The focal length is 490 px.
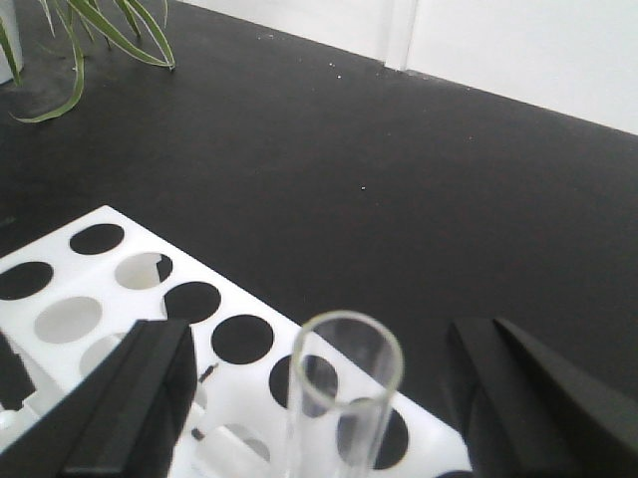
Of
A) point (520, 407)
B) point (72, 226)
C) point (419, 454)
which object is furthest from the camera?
point (72, 226)

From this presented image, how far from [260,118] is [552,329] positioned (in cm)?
35.2

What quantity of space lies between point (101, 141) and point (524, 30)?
0.472 m

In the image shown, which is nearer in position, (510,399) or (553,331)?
(510,399)

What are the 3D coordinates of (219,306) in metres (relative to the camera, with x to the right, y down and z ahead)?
(-0.041, 0.034, 0.199)

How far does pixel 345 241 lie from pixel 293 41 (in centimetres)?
44.3

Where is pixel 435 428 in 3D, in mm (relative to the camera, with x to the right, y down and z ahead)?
(37, 68, 163)

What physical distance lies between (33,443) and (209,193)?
0.355 m

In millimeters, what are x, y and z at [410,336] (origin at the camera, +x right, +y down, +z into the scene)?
(56, 73, 315)

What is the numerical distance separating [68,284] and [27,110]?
0.387m

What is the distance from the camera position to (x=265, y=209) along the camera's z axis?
40.7 cm

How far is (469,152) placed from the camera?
1.647 ft

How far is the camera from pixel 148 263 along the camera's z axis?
0.725ft

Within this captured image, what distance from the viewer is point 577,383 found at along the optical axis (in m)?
0.083

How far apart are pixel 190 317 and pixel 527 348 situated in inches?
4.76

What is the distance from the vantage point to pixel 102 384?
0.282 feet

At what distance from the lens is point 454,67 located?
0.631 meters

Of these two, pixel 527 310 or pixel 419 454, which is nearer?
pixel 419 454

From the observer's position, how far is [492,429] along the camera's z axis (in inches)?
3.34

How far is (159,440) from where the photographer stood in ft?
0.285

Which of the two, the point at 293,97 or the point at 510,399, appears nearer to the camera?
the point at 510,399

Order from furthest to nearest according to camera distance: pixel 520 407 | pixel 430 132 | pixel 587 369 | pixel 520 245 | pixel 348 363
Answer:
pixel 430 132, pixel 520 245, pixel 587 369, pixel 348 363, pixel 520 407

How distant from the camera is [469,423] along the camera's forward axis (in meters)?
0.097
